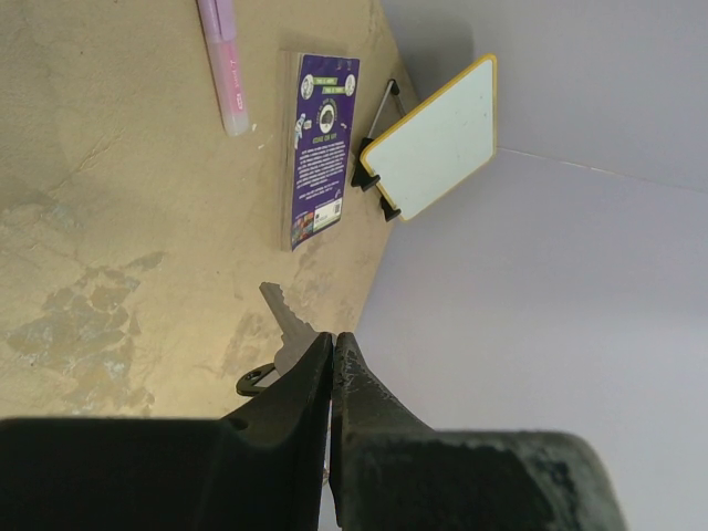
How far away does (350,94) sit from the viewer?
48.7 cm

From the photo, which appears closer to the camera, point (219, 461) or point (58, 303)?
point (219, 461)

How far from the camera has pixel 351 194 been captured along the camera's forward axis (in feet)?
2.043

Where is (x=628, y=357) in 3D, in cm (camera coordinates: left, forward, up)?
(-45.7, 72.3, -15.0)

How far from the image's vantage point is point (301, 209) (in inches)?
18.47

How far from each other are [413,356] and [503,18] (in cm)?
57.2

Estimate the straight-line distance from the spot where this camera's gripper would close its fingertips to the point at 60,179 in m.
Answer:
0.214

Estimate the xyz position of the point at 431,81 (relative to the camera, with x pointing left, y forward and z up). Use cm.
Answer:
(-11.5, 68.2, 29.9)

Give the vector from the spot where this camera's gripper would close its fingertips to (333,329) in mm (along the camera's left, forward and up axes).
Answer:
(36, 582, -76)

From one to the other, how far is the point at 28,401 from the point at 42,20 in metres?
0.229

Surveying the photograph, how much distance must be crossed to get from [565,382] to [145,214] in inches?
28.10

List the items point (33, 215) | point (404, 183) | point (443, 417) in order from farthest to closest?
point (443, 417), point (404, 183), point (33, 215)

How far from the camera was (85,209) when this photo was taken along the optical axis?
10.73 inches

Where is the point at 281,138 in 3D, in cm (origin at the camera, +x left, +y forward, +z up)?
(7.6, 41.9, 12.7)

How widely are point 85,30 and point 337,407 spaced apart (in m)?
0.270

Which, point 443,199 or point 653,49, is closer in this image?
point 653,49

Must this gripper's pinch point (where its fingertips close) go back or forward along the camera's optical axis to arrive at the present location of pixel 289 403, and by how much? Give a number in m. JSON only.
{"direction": "back", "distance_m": 0.065}

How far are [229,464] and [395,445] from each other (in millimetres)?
13

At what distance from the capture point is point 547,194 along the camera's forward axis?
2.639 feet

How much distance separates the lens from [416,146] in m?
0.602

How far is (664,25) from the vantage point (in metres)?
0.438

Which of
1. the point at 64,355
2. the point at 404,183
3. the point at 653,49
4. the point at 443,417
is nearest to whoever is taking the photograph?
the point at 64,355

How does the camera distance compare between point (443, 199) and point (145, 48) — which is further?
point (443, 199)

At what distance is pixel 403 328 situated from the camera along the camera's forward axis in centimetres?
84.4

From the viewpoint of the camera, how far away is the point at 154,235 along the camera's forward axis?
328 mm

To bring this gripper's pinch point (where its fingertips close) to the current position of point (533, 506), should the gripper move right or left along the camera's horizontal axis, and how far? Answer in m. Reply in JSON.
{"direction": "right", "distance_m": 0.020}

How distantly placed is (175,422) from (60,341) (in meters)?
0.317
